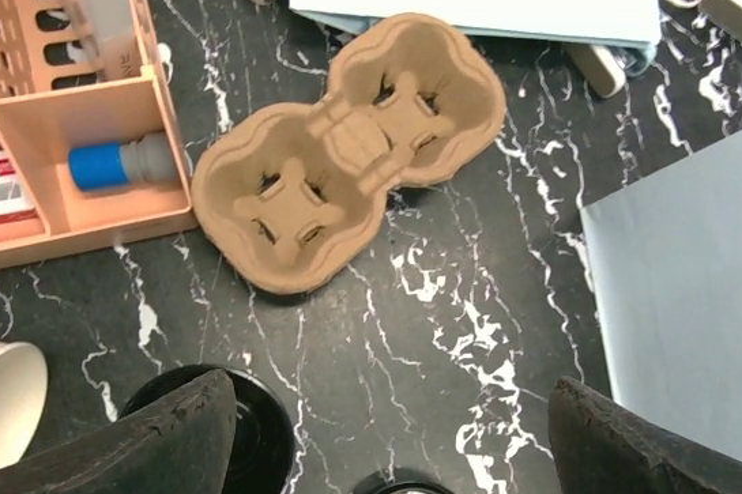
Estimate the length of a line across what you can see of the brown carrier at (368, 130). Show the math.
Real span ≈ 21.6 cm
Opposite edges: (222, 253), (472, 44)
Span in the image = √((472 - 222)² + (253 - 44)²) = 326 px
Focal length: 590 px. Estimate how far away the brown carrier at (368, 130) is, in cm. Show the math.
Distance from the camera = focal length × real span / span in the image = 590 × 21.6 / 326 = 39.1 cm
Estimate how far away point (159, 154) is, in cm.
36.4
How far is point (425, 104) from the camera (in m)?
0.425
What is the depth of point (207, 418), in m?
0.126
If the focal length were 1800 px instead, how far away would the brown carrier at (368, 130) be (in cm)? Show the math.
Distance from the camera = focal length × real span / span in the image = 1800 × 21.6 / 326 = 119.3 cm
